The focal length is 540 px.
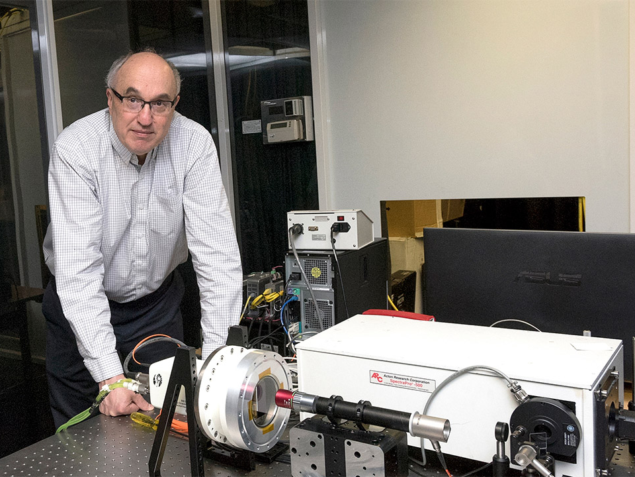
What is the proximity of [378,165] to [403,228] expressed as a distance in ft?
1.24

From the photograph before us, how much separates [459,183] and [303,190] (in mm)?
986

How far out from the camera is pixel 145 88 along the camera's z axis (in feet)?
5.09

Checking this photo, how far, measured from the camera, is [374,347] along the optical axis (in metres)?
1.10

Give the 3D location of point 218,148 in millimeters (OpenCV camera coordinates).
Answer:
(-626, -572, 3425)

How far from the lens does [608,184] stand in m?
2.41

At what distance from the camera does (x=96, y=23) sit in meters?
2.66

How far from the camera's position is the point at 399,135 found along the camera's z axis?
9.60ft

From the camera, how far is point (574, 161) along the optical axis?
248 cm

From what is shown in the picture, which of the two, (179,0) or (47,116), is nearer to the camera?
(47,116)

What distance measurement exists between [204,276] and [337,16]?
6.63 feet

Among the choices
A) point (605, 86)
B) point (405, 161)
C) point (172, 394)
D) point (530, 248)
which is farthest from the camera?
point (405, 161)

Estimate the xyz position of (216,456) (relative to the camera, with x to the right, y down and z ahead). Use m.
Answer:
(-0.20, 0.44, 1.08)

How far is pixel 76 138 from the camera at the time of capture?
5.22 feet

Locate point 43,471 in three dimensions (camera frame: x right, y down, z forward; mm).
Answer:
(-547, 464, 1080)

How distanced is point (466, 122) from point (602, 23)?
2.32ft

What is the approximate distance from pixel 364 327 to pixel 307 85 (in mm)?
2290

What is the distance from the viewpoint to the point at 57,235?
1.51 m

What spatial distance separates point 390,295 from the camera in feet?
8.99

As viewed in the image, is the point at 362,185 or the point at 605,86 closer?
the point at 605,86

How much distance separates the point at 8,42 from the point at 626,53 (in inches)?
103

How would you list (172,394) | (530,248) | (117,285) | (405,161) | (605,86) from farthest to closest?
(405,161), (605,86), (117,285), (530,248), (172,394)

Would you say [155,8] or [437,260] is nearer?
[437,260]
